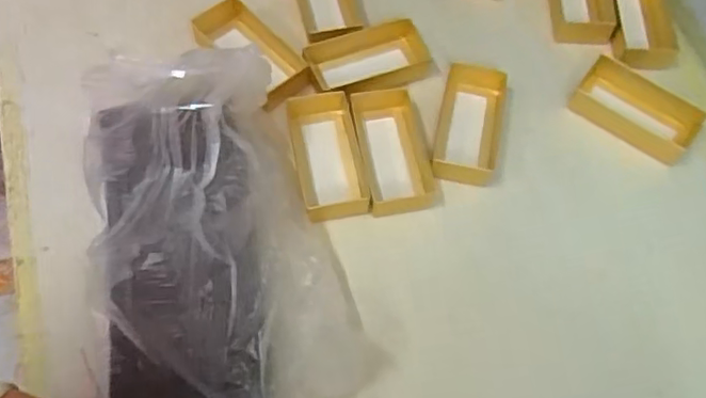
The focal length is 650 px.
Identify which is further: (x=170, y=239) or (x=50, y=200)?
(x=50, y=200)

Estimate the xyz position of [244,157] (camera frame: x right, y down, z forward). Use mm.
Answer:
(-87, -33, 520)

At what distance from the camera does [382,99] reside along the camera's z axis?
61.6 cm

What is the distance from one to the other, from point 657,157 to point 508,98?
5.90 inches

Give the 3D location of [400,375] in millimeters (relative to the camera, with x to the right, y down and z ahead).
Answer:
(38, 142, 522)

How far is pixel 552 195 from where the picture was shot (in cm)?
59.7

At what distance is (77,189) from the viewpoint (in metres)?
0.560

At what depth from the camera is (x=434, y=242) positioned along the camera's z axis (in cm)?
57.5

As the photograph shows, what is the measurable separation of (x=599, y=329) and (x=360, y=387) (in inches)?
8.14

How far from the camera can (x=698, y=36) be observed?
68.4 centimetres

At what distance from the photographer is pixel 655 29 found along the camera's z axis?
70.2 cm

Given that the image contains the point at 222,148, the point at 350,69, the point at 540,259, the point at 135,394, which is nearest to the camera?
the point at 135,394

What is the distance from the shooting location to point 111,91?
1.744 ft

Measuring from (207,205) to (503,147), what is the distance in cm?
29.1

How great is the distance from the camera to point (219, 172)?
516 millimetres

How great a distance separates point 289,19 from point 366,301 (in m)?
0.341

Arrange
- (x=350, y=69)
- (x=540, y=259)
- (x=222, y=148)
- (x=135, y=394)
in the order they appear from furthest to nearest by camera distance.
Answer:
(x=350, y=69) > (x=540, y=259) > (x=222, y=148) > (x=135, y=394)

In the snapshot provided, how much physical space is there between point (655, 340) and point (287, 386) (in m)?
0.310

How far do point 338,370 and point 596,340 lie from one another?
8.59 inches

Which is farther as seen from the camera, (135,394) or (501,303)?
(501,303)

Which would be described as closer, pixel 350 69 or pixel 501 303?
pixel 501 303

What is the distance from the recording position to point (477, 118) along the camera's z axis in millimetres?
628

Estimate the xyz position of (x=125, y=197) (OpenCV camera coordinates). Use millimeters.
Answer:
(-177, -1, 504)
